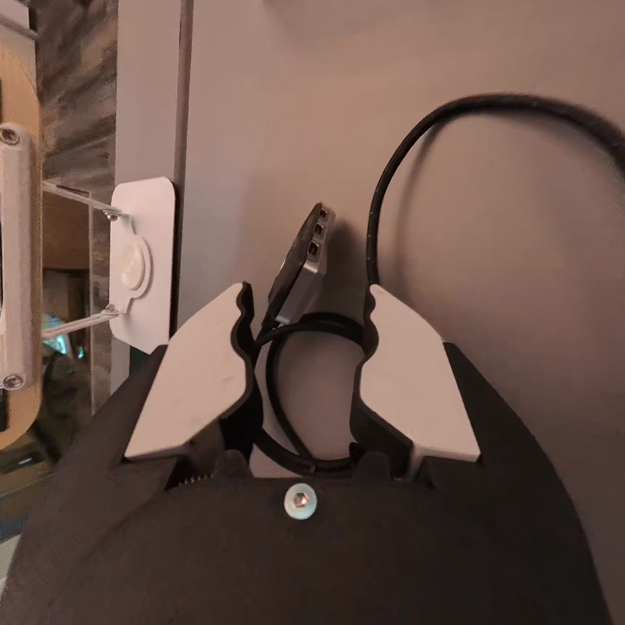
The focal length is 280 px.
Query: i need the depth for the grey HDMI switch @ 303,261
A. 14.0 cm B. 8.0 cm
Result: A.
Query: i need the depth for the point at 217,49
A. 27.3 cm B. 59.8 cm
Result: A.
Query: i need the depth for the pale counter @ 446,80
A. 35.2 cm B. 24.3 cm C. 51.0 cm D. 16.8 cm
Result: D.
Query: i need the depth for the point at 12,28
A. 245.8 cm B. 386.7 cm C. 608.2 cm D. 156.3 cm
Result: A.
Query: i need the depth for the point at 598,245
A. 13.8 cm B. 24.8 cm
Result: A.
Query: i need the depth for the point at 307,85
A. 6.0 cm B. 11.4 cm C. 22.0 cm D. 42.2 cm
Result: C.
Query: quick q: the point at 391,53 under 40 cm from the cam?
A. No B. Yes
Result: B.
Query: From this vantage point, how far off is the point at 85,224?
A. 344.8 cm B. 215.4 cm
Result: B.
